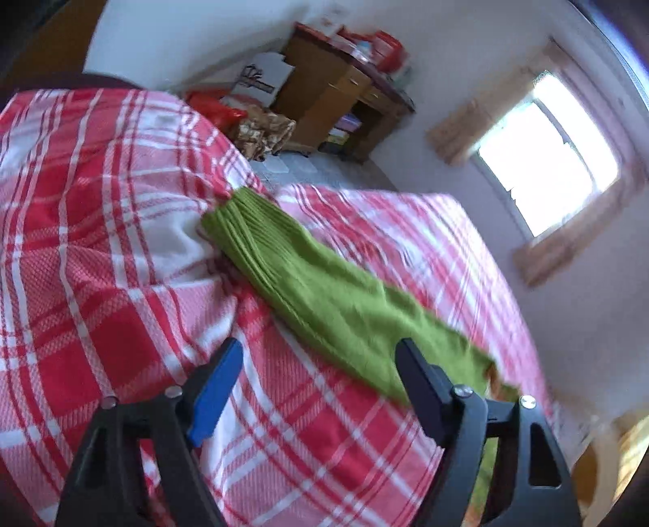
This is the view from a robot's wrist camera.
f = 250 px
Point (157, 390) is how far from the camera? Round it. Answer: Around 8 centimetres.
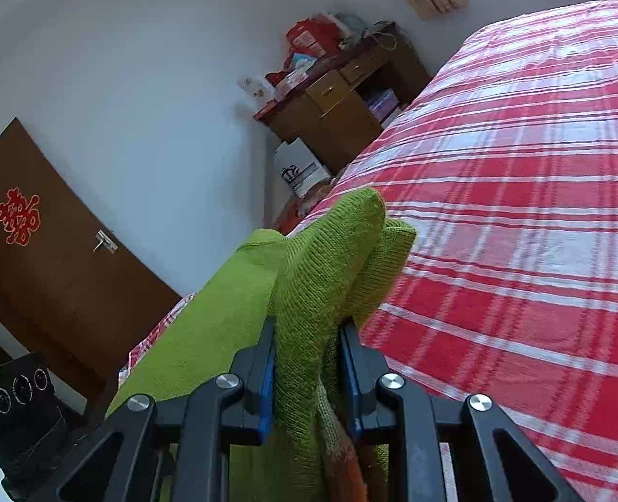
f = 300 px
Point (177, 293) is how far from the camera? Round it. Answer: Around 164 centimetres.
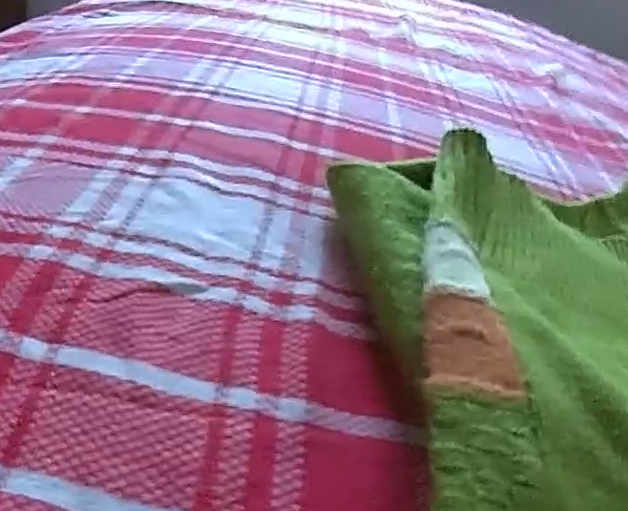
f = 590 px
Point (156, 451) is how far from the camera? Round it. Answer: Around 13 centimetres.
